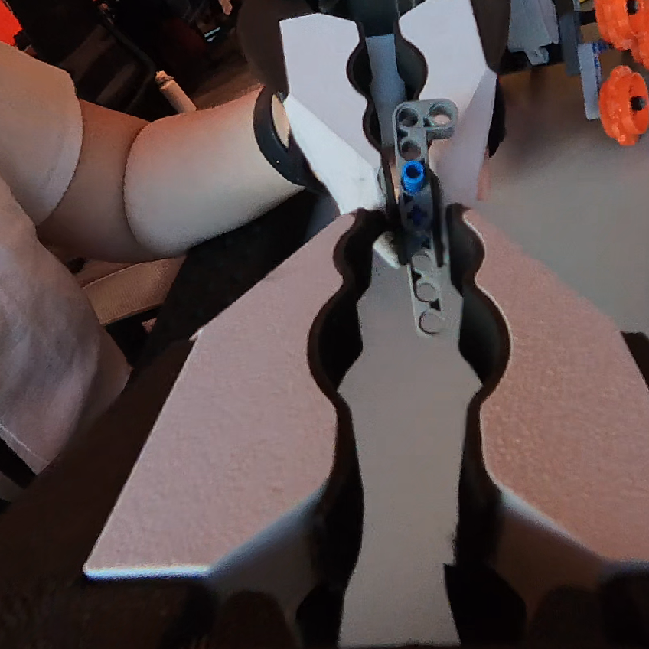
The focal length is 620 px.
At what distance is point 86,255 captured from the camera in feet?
1.583

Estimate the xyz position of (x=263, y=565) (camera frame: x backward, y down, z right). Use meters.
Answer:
(-0.071, 0.025, -0.006)

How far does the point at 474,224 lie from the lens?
0.388 ft

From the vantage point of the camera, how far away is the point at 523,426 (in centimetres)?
7.8

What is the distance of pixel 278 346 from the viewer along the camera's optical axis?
96mm

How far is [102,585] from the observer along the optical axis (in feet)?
0.229

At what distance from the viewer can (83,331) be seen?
1.368 ft

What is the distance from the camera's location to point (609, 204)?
278 mm

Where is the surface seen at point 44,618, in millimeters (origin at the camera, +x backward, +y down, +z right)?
(-67, 27, -26)

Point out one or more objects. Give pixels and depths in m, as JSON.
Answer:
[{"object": "blue pin", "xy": [410, 176], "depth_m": 0.142}]

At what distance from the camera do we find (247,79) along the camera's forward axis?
317.6cm
